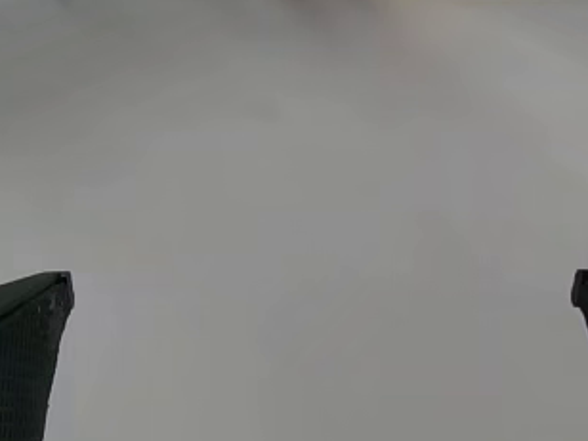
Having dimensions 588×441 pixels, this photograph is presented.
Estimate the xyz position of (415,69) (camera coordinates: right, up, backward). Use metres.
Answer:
(0.054, 0.067, -0.340)

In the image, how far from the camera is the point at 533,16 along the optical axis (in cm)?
37.4

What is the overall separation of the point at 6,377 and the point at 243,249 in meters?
0.178

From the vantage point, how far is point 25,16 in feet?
1.243

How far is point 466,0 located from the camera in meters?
0.387

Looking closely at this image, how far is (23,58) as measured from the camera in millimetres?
350

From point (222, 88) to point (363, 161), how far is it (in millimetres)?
79

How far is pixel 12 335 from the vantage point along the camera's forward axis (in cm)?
7.9

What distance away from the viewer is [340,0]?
0.389m

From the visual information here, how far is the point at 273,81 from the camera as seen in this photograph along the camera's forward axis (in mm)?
333

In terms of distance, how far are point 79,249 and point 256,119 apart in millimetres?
96

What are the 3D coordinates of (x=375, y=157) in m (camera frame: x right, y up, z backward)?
(0.031, 0.024, -0.291)

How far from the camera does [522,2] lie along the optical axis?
0.384m

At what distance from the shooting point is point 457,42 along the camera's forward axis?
1.171 ft

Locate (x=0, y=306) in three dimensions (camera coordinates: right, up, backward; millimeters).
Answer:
(-32, -9, -81)

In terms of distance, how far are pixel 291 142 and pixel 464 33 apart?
120 mm

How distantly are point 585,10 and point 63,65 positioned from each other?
0.254 meters
